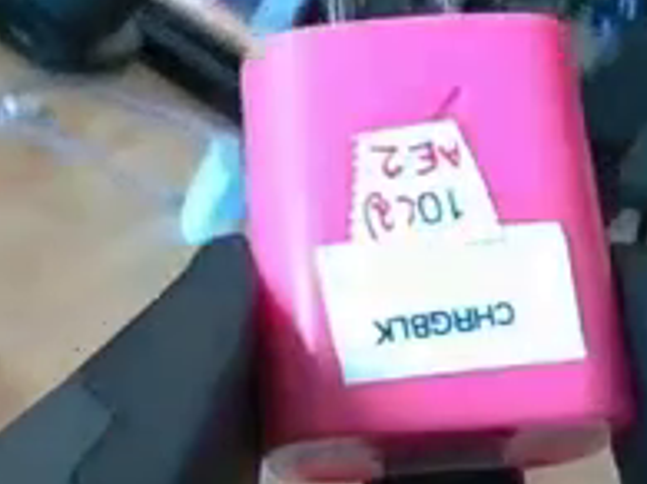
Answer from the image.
**If I'm looking through this camera, how far away is the point at (8,111)? A rough figure will do.**
533 millimeters.

**How far away from the viewer does the point at (429,379) sit? A rough figure will do.**
95 millimeters.

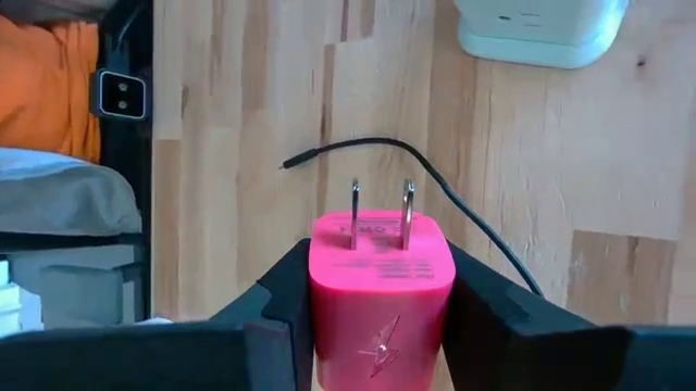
**If I'm looking through this camera, how far away is the point at (197,310)? A rough figure will do.**
357 millimeters.

**How far away from the viewer does the point at (69,243) sit? A rough figure will do.**
626 millimeters.

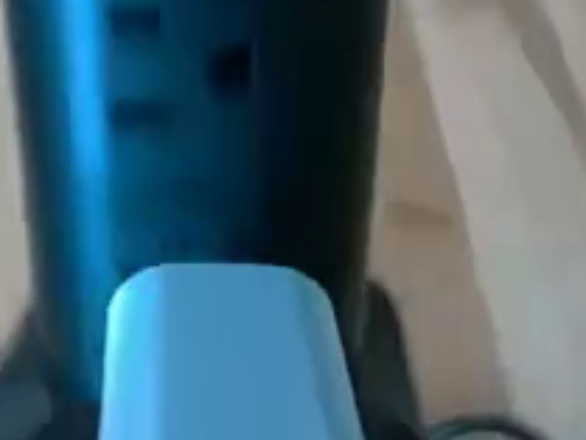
**If I'm looking through this camera, how far away is the point at (138,340)? A rough figure will do.**
91 millimeters.

**How far away from the viewer does the point at (562,60) sit? A rough figure will do.**
306 millimeters.

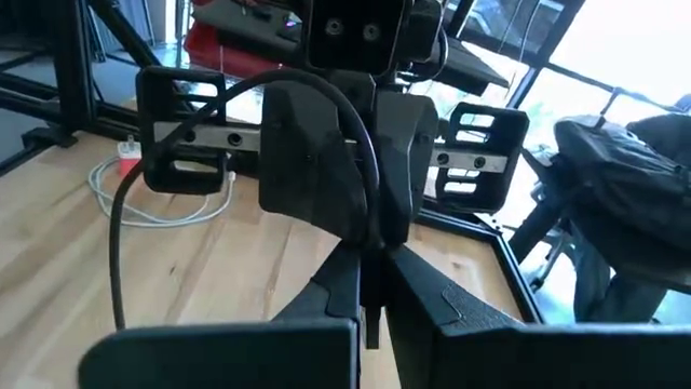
**If I'm looking through this camera, how far away is the point at (100,86)? A rough figure will do.**
572 millimeters.

**How far away from the viewer does the point at (374,363) sit? A rough figure will do.**
381 millimeters.

